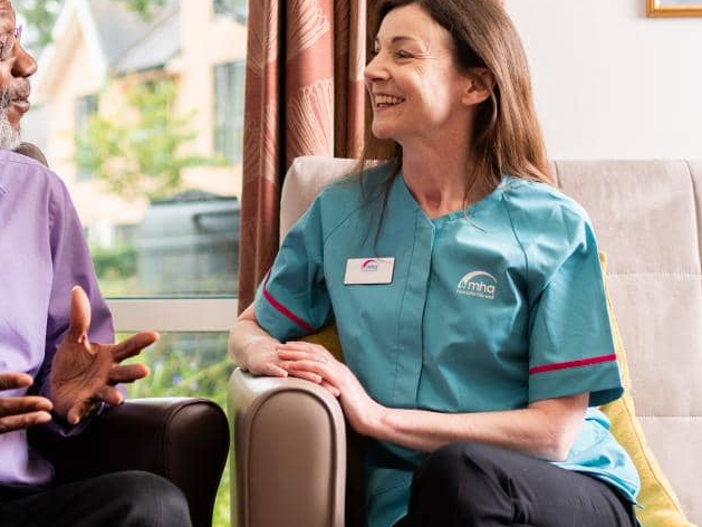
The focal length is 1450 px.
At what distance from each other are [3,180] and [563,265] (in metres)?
0.85

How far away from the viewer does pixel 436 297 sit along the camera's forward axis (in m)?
2.14

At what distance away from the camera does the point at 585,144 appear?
9.64 ft

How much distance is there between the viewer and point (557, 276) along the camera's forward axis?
6.97 ft

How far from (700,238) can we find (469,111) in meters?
0.56

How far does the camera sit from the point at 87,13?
3.04 metres

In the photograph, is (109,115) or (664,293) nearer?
(664,293)

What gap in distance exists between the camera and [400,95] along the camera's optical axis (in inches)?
86.0

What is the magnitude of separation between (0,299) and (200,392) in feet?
3.31

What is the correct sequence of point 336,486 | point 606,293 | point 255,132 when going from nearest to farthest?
1. point 336,486
2. point 606,293
3. point 255,132

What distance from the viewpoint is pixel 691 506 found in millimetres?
2468

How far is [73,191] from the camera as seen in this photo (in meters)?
3.03

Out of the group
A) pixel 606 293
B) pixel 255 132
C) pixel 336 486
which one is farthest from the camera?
pixel 255 132

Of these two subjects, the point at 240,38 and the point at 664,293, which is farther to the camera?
the point at 240,38

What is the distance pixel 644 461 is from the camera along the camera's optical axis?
2236mm

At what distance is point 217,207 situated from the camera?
307cm

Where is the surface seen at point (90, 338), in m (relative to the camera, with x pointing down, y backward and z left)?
(0.12, -2.18, 0.40)

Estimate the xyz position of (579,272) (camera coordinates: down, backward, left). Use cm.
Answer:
(1, -214, -33)

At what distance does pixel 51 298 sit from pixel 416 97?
0.64 meters

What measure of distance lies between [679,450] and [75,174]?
1345 mm

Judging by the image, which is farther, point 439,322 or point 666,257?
point 666,257

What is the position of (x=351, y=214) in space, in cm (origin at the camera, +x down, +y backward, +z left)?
(-8, -226, 0)

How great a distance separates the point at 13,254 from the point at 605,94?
4.36 feet
